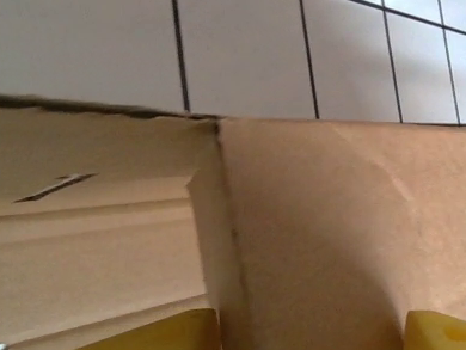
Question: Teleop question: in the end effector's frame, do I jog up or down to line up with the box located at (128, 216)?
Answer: down

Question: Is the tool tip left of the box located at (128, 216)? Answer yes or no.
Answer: no

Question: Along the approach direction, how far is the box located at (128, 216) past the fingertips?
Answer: 11.7 centimeters

